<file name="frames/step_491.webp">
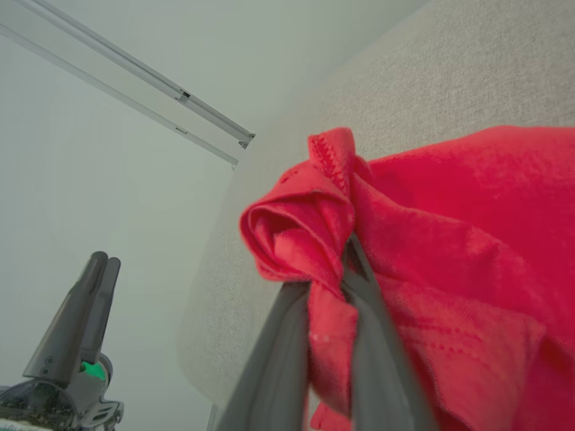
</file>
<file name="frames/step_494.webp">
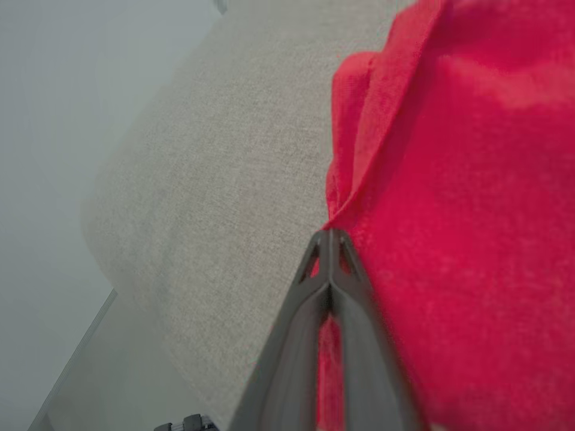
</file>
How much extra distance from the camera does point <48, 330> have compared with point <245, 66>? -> 32.5 centimeters
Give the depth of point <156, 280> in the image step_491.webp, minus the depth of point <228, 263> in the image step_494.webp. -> 69.5 centimeters
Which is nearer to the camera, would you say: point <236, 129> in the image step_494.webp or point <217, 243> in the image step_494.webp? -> point <217, 243> in the image step_494.webp
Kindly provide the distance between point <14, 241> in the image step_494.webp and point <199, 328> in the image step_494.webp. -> 54.1 centimeters
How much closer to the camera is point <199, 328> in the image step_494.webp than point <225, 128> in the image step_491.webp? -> 98.5 centimeters
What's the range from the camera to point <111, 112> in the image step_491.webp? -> 94.1 centimeters
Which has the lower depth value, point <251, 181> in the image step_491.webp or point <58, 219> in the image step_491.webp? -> point <251, 181> in the image step_491.webp
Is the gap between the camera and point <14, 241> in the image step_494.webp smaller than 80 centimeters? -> yes
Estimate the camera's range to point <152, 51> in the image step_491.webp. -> 91.1 centimeters
